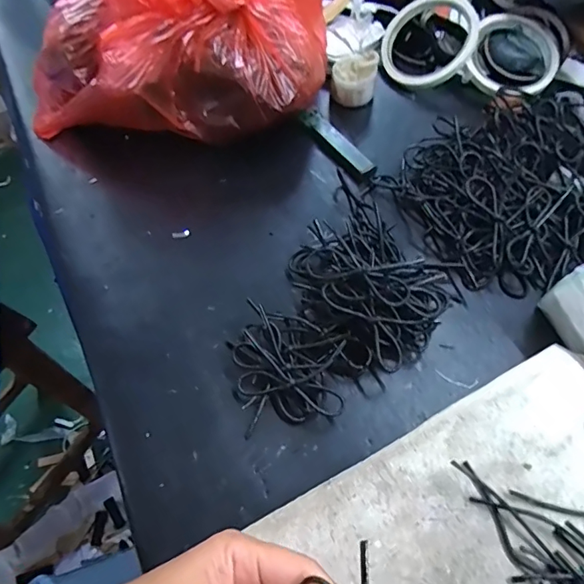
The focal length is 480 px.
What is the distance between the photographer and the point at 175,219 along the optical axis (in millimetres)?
407

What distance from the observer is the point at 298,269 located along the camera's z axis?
375 millimetres

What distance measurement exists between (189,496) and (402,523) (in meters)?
0.13

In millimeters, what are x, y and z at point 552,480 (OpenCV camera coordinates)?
(152, 110, 269)

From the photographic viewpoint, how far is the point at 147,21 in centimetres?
37.5

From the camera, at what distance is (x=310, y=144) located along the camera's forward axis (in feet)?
1.48

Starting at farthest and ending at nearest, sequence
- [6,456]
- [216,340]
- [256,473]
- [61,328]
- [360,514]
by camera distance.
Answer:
[61,328]
[6,456]
[216,340]
[256,473]
[360,514]

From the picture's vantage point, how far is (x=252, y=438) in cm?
30.7

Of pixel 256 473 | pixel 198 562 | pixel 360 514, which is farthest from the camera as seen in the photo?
pixel 256 473

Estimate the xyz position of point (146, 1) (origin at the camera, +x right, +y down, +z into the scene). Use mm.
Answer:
(-110, -217, 379)

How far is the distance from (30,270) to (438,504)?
48.90 inches

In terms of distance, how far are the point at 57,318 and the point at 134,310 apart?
914 mm

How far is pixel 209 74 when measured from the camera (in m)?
0.39

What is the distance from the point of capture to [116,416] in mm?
313

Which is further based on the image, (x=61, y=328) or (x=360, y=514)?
(x=61, y=328)

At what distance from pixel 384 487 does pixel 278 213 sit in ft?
0.79

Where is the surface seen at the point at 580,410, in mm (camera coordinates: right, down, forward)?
(179, 74, 290)

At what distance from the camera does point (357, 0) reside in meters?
0.53

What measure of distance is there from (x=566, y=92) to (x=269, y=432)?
434 mm

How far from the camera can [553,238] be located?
0.38 m

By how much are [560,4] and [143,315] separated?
0.46 metres

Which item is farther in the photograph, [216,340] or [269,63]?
[269,63]
